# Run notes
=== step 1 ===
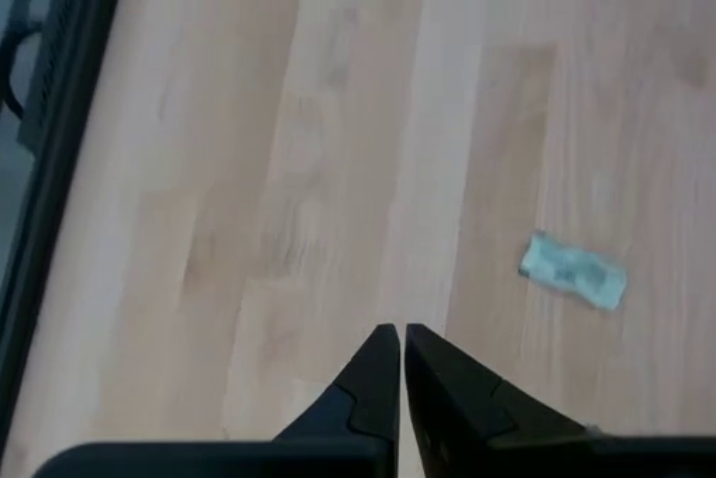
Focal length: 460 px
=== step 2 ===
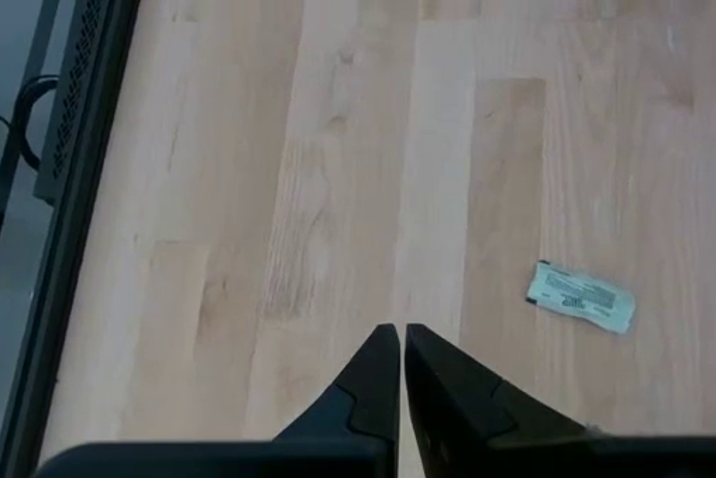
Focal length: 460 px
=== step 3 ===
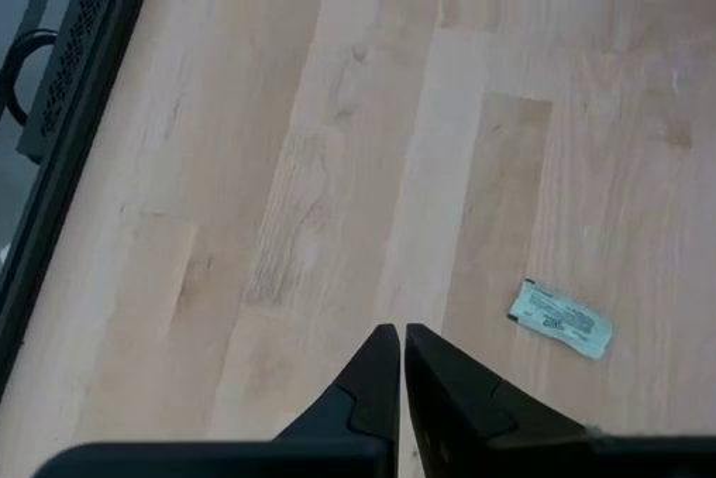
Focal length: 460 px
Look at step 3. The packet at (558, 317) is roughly 27 millimetres across.
